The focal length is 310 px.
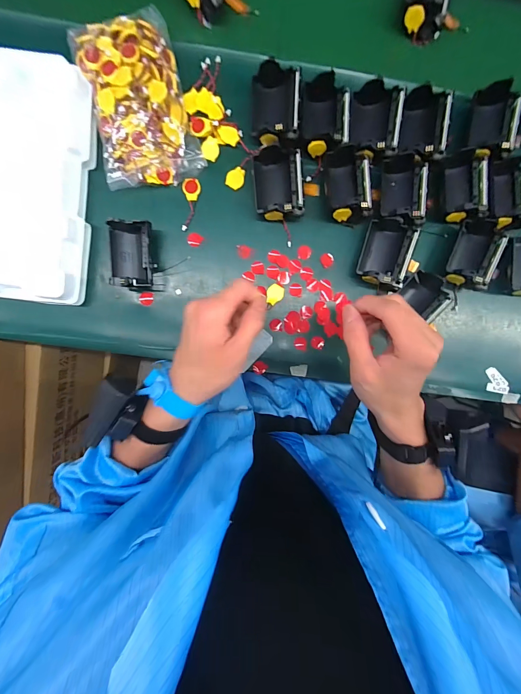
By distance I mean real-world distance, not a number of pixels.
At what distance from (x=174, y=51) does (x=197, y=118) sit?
74 mm

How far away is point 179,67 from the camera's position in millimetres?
346

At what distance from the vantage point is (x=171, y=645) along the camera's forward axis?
0.510 ft

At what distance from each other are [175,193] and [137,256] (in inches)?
3.41

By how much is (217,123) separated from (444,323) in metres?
0.362

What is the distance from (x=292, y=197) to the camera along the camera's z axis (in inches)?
13.78

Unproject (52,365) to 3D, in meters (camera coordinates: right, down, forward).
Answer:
(-0.412, 0.036, 0.613)

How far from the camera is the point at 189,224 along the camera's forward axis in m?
0.366

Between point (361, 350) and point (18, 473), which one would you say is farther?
point (18, 473)

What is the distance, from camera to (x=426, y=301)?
14.64 inches

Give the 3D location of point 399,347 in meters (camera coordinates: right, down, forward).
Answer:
(0.116, 0.000, 0.259)

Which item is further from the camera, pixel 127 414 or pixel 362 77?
pixel 362 77

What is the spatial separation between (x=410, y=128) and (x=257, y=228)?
21.0cm

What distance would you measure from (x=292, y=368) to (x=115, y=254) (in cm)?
25.2

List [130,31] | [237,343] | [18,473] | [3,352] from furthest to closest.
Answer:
[18,473] > [3,352] > [130,31] > [237,343]

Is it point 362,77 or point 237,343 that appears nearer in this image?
point 237,343

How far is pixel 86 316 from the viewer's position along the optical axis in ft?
1.230

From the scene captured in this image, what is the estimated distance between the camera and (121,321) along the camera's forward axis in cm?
37.9

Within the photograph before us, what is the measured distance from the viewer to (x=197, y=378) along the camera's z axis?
0.275 m

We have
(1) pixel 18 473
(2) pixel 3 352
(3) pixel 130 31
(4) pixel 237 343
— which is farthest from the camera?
(1) pixel 18 473

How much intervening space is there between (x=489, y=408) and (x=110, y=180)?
2.628 ft

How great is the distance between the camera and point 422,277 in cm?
38.0

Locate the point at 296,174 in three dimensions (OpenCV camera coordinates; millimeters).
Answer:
(40, -192, 345)
